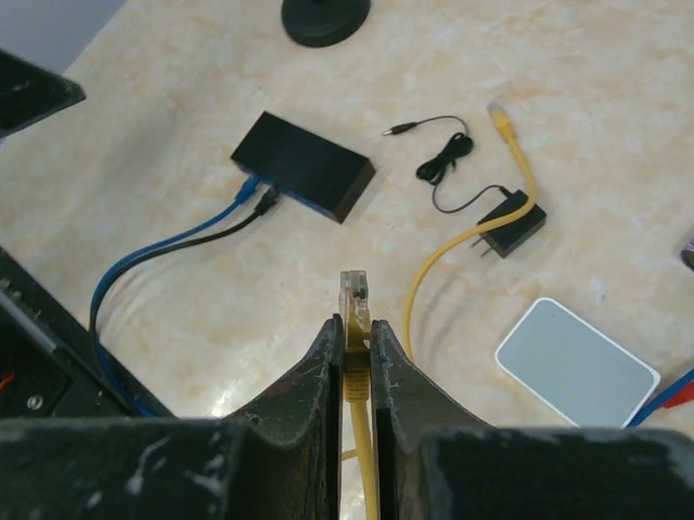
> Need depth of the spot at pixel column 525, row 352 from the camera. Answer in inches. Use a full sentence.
Measured from the camera, the spot at pixel column 525, row 352 is 14.1in away.
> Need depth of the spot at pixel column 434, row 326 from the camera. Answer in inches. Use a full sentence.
Measured from the camera, the spot at pixel column 434, row 326 is 16.1in away.
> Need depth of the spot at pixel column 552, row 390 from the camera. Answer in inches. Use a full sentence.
Measured from the camera, the spot at pixel column 552, row 390 is 13.8in away.
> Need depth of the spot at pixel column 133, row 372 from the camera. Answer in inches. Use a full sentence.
Measured from the camera, the spot at pixel column 133, row 372 is 18.8in away.
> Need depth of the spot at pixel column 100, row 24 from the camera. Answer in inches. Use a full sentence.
Measured from the camera, the spot at pixel column 100, row 24 is 28.1in away.
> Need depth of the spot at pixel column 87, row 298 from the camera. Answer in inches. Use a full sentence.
Measured from the camera, the spot at pixel column 87, row 298 is 20.7in away.
